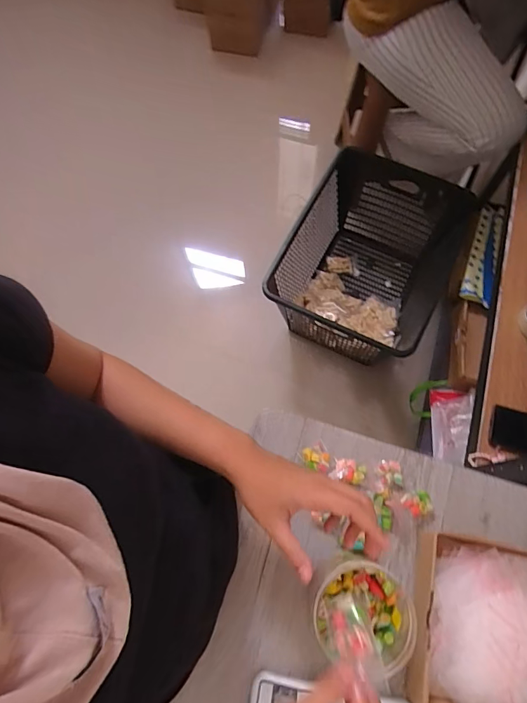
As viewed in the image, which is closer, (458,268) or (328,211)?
(458,268)

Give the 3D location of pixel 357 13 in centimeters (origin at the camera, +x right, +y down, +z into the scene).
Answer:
(25.4, -90.4, 111.8)

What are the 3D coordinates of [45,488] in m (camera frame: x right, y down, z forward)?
(-0.111, 0.071, 0.214)

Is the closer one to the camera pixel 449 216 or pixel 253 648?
pixel 253 648

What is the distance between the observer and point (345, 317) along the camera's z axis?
1.325 meters

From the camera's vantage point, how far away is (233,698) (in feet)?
1.389

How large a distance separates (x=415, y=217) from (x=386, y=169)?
0.197 meters

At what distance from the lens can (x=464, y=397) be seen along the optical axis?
1138mm

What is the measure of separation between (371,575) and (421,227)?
4.339 feet

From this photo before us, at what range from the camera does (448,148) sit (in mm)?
1196

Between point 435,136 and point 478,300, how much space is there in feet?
1.633

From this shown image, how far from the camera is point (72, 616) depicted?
0.207 metres

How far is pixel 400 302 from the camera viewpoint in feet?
4.852

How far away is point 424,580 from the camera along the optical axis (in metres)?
0.407

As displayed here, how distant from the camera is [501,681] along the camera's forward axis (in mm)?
379

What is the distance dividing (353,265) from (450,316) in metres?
0.419

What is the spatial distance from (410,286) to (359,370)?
37.4cm

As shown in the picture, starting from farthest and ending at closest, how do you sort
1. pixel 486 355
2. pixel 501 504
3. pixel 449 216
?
pixel 449 216 > pixel 486 355 > pixel 501 504

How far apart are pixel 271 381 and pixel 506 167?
104.6 cm

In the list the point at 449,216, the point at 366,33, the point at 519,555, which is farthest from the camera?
the point at 449,216

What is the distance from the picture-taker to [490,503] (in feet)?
1.571

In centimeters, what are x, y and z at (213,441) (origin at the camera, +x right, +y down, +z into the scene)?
(-4.5, 8.4, 38.3)
